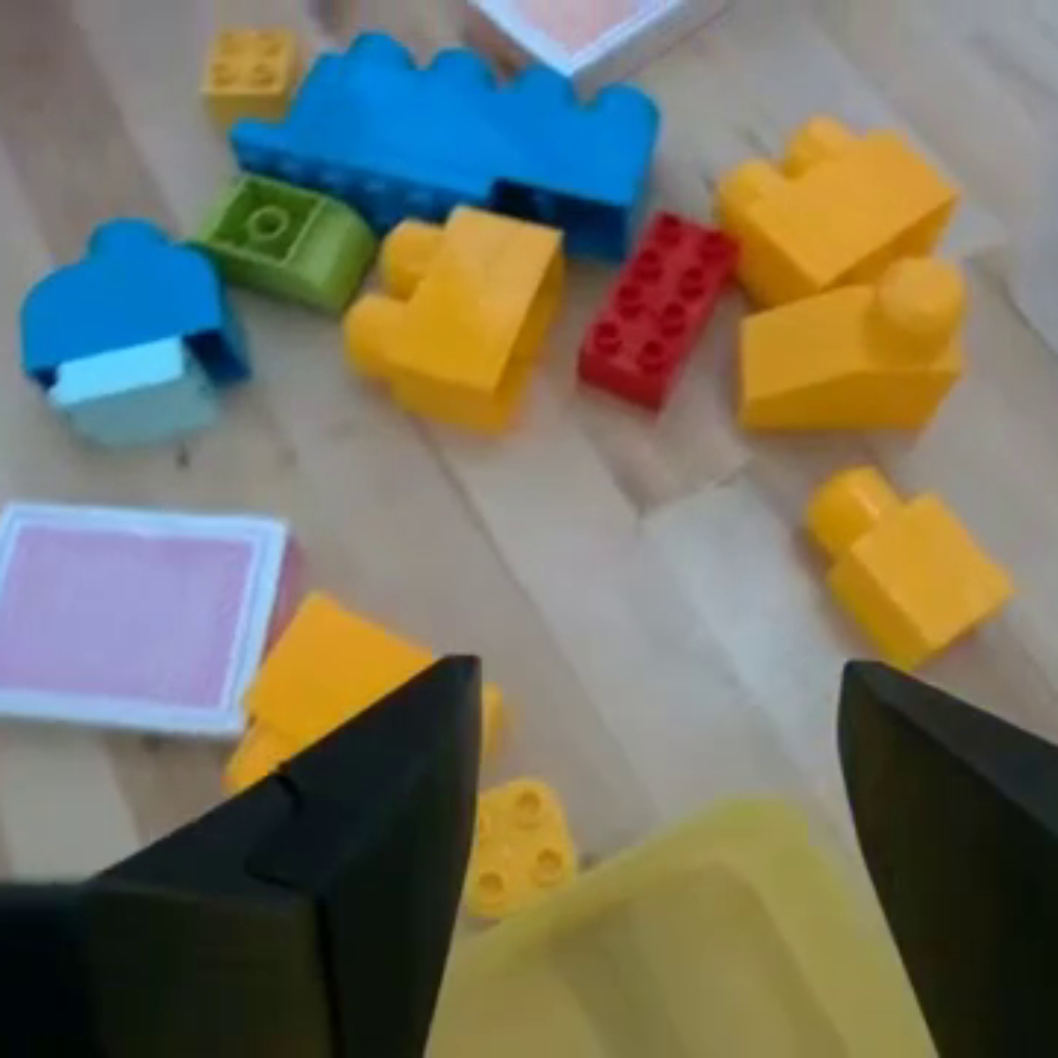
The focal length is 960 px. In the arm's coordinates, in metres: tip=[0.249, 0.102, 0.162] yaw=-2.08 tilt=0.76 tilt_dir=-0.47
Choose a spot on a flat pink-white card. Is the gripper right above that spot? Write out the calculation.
Flat pink-white card: pixel (119, 615)
Going straight down, the gripper lands at: (639, 838)
Gap right in the picture ≈ -0.152 m
Gap up in the picture ≈ 0.062 m
Picture right, in the arm's axes = (cos(yaw), sin(yaw)) = (cos(-2.08), sin(-2.08)) = (-0.487, -0.873)
Picture up, in the arm's axes = (-sin(yaw), cos(yaw)) = (0.873, -0.487)
Move = gap right * picture right + gap up * picture up = -0.152 * (-0.487, -0.873) + 0.062 * (0.873, -0.487) = (0.128, 0.103) m
Target = tip + move = (0.249, 0.102) + (0.128, 0.103) = (0.377, 0.205) m
Length of the move = sqrt(0.128^2 + 0.103^2) = 0.164 m
Lined up (within 0.02 m)? 0.164 >= 0.02, so no
